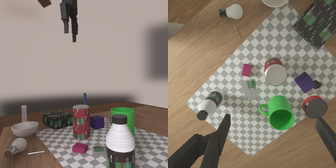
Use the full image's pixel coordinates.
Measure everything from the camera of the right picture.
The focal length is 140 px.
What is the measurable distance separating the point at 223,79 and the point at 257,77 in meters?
0.131

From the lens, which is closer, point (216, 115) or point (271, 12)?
point (271, 12)

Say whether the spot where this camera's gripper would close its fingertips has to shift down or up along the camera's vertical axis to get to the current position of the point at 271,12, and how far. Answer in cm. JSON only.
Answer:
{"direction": "up", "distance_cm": 27.2}

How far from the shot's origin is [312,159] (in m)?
0.647

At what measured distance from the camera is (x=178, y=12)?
4.247 feet

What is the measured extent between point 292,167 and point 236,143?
0.968ft

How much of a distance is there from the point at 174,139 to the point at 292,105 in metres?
0.559

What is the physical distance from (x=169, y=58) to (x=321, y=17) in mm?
533

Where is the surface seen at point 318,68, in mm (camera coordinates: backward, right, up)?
(-502, 241, 58)

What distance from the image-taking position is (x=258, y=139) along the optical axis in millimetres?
629

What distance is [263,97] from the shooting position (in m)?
0.557

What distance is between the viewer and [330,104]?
0.546 meters

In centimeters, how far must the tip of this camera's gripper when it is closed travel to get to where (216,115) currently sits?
49.0

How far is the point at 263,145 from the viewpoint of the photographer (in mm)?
639

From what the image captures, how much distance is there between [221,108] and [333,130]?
1.576ft

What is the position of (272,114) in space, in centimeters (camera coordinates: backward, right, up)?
(-55.0, 7.8, -12.1)

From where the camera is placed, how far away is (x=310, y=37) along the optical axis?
41.9cm

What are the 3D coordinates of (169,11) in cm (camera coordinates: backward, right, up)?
(-129.5, -74.7, 66.3)

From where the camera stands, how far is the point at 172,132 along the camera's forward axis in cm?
64.9

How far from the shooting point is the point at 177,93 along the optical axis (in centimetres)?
57.9

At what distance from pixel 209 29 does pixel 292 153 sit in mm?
624
